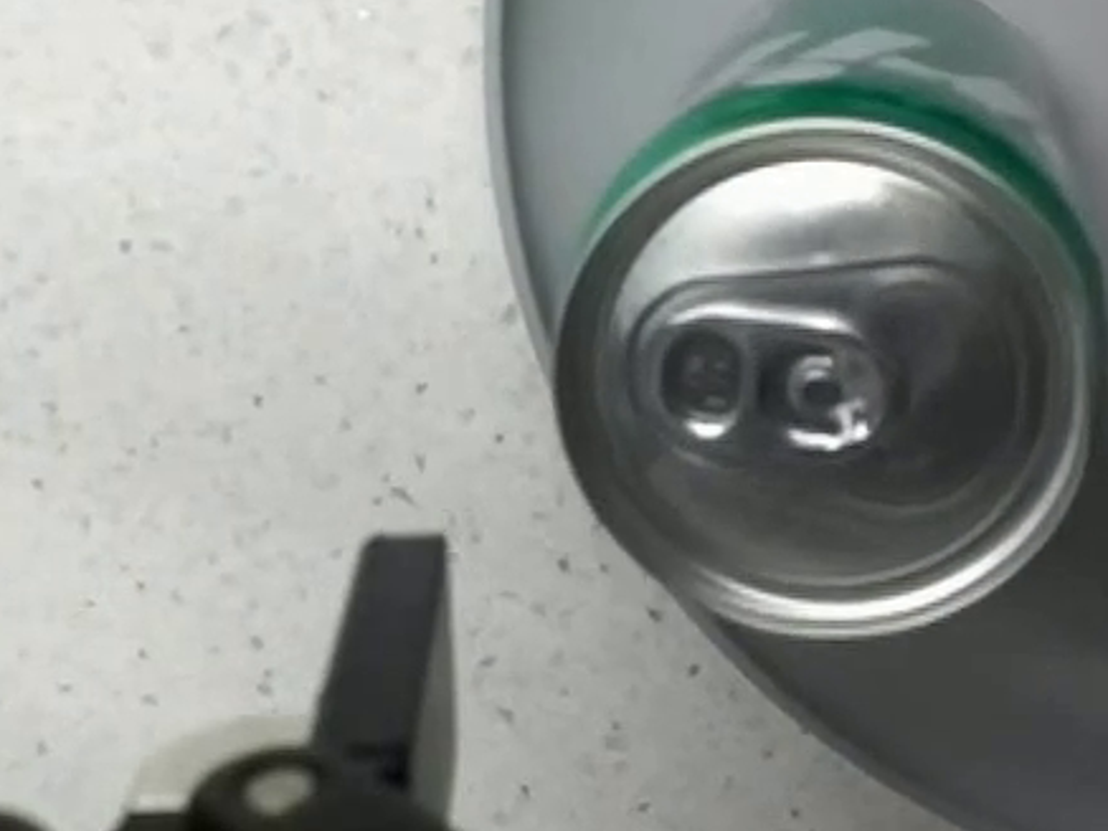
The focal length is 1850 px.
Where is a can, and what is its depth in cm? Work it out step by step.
Position in the image: (827, 330)
Edge pixels: (561, 305), (1101, 305)
Size in the image = 1101 - 561 = 540 px
Real size ≈ 5.2 cm
Distance from the camera = focal length * real size / size in the image = 1850 * 5.2 / 540 = 17.8 cm
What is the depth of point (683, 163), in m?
0.18
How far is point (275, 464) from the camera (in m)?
0.31
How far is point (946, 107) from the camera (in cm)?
17.9
